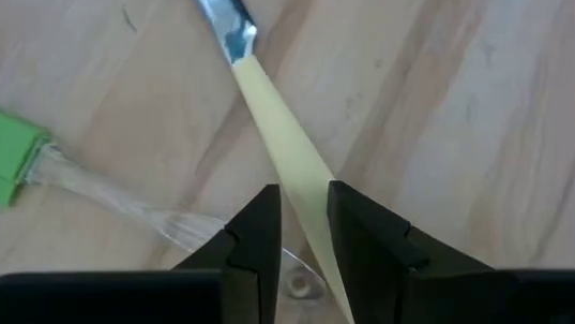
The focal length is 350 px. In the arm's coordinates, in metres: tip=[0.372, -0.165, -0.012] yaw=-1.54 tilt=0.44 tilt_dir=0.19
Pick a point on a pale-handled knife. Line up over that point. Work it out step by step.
Pale-handled knife: pixel (282, 142)
Where the gripper would land: (300, 194)
Gap right in the picture ≈ -0.005 m
Gap up in the picture ≈ 0.015 m
Picture right, in the arm's axes = (cos(yaw), sin(yaw)) = (cos(-1.54), sin(-1.54)) = (0.031, -1.000)
Picture up, in the arm's axes = (-sin(yaw), cos(yaw)) = (1.000, 0.031)
Move = gap right × picture right + gap up × picture up = -0.005 × (0.031, -1.000) + 0.015 × (1.000, 0.031) = (0.015, 0.005) m
New position = tip + move = (0.372, -0.165) + (0.015, 0.005) = (0.387, -0.160) m
Length of the move = √(0.015² + 0.005²) = 0.016 m
Lined up before the move (within 0.02 m)? 0.016 < 0.02, so yes
